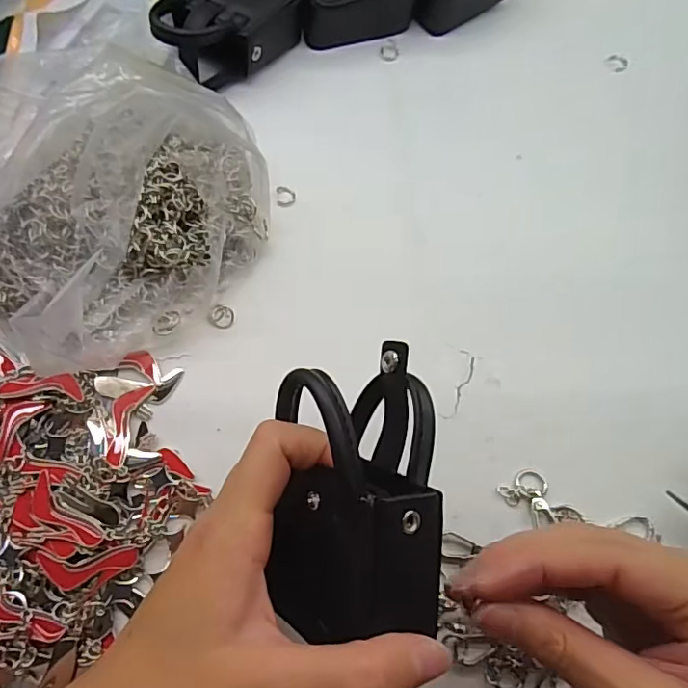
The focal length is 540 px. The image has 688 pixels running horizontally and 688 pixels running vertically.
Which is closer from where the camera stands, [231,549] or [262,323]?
[231,549]

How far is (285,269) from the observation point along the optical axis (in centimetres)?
32.3

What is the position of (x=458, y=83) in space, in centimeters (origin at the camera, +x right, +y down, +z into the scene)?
(7.3, -17.1, 39.1)

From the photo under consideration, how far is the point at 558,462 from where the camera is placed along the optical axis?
0.30 metres

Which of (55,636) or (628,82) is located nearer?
(55,636)

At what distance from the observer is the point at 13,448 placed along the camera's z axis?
258 mm

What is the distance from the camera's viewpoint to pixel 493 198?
358 mm

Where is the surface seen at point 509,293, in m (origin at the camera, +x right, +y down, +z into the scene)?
(0.094, -0.028, 0.336)

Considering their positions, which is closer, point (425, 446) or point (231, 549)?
point (231, 549)

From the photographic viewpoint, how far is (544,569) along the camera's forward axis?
0.587ft

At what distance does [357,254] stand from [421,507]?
7.38 inches

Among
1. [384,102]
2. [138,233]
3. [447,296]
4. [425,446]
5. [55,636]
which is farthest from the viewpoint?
[384,102]

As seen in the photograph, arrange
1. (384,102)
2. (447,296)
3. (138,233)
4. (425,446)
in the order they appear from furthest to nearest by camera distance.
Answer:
(384,102), (447,296), (138,233), (425,446)

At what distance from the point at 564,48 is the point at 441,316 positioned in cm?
22.3

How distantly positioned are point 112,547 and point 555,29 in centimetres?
43.8

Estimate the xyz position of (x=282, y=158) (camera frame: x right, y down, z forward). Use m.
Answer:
(-0.040, -0.115, 0.350)

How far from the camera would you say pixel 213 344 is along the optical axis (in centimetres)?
29.9

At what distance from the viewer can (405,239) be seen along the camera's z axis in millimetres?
340

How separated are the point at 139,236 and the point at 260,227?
0.07 metres

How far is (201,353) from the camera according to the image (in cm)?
29.8

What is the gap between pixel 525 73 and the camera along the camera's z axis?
0.40 meters

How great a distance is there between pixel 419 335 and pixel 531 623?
6.53 inches

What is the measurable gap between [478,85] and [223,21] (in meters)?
0.17
